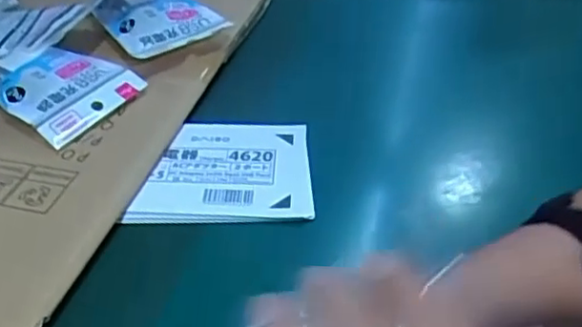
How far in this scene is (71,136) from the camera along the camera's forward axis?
49.1 centimetres

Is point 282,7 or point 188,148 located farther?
point 282,7

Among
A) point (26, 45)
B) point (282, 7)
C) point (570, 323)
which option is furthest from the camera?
point (282, 7)

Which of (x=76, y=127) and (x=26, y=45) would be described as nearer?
(x=76, y=127)

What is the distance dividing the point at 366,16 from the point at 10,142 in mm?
423

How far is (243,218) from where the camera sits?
0.445 meters

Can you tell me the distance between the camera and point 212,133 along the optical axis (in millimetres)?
517

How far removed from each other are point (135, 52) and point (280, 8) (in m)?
0.178

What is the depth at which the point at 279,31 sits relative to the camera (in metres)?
0.723

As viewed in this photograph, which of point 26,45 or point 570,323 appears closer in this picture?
point 570,323

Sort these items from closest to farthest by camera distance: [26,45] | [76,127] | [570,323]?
1. [570,323]
2. [76,127]
3. [26,45]

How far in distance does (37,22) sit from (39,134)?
0.157 metres

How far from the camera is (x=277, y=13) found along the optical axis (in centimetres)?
69.6

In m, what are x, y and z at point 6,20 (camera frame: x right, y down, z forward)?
(-0.264, -0.133, 0.591)

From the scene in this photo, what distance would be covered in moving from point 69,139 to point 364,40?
0.421m

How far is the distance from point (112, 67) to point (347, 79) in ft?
1.304

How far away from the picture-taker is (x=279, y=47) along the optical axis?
29.54 inches

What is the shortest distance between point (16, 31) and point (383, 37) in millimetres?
424

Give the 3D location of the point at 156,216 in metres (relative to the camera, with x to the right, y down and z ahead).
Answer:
(-0.093, 0.037, 0.443)

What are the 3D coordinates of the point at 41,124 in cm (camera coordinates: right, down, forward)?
(-19.2, -3.0, 48.7)

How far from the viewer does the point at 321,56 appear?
817mm

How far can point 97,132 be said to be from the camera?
501mm

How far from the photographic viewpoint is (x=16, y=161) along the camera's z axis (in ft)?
1.542
